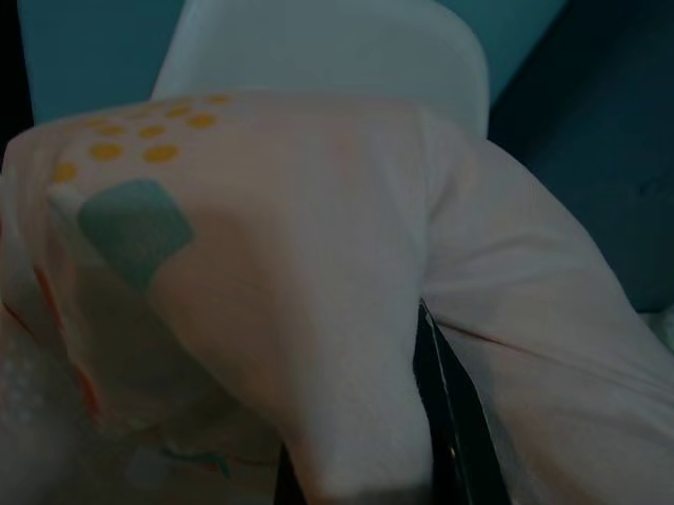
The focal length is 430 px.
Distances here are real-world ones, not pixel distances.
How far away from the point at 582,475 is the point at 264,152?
85mm

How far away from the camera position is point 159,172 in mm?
78

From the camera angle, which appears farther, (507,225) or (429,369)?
(507,225)

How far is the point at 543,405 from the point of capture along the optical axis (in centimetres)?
9.1

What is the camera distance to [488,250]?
4.48 inches

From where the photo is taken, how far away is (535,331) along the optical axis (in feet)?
0.34

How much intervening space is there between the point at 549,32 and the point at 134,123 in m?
0.49

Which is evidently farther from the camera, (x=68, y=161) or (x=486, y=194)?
(x=486, y=194)

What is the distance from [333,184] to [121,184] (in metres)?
0.04

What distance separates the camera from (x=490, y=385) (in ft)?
0.33

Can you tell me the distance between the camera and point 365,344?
63mm

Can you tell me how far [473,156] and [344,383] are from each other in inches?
3.23

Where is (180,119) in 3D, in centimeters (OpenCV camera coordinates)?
(-3.2, -2.7, 8.6)

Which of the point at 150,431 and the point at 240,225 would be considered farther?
the point at 150,431

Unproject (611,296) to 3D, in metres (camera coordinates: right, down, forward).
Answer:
(0.071, 0.012, 0.113)

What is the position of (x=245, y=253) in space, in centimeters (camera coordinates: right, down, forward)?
(-1.5, 0.0, 6.7)

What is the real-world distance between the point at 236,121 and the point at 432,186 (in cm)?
5.2

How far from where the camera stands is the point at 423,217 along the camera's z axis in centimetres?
9.6

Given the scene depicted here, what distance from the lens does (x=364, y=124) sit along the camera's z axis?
0.301 ft

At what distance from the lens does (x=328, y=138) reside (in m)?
0.08

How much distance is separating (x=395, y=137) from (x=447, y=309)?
0.155 feet
